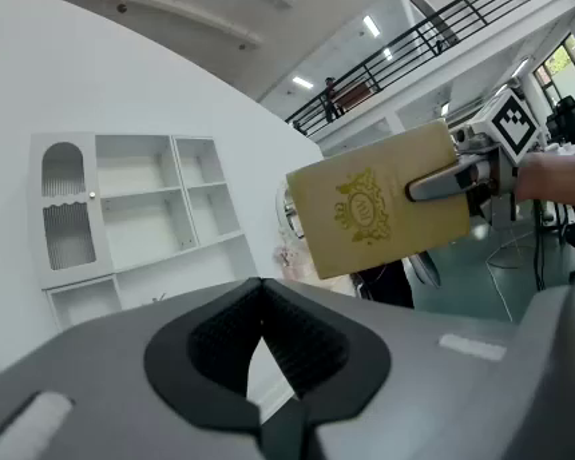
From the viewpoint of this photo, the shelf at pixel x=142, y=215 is 0.92 m away.
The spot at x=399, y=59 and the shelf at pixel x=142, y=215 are 5.92 m apart.
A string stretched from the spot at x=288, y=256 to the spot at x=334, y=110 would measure 4.13 m.
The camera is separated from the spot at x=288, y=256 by 1.57 m.
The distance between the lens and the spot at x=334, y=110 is 4.19 m.
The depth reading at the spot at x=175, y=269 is 1.02 m.
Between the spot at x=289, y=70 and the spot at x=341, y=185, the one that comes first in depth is the spot at x=341, y=185.
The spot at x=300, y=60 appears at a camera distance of 4.08 m.
